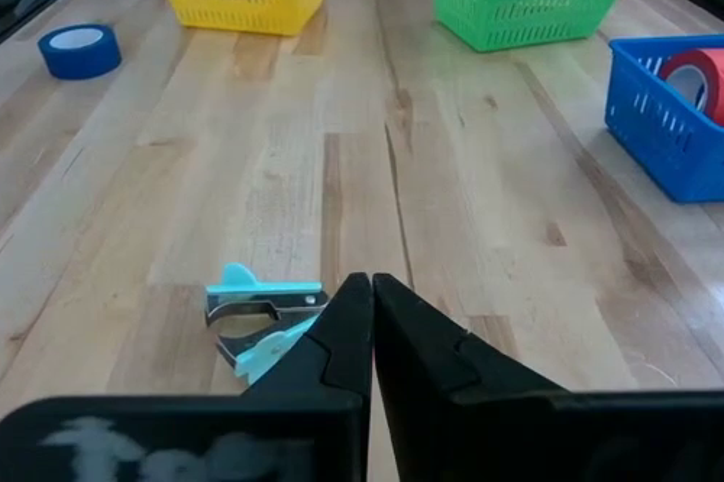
Input: Would the blue tape roll sit on the right once the photo is rotated through 180 degrees?
[1] no
[2] yes
Output: [2] yes
Input: In a swap of the light blue stapler remover and the blue tape roll, is the light blue stapler remover's trip across the image toward the right or left?
[1] left
[2] right
Output: [1] left
Input: Would the blue basket seen at [711, 162] mostly fit inside a crop of the image's left half?
[1] yes
[2] no
Output: [2] no
Input: In OpenGL-style texture coordinates with v = 0 at the bottom of the image, which has the greater v, the light blue stapler remover or the blue tape roll?
[1] the blue tape roll
[2] the light blue stapler remover
Output: [1] the blue tape roll
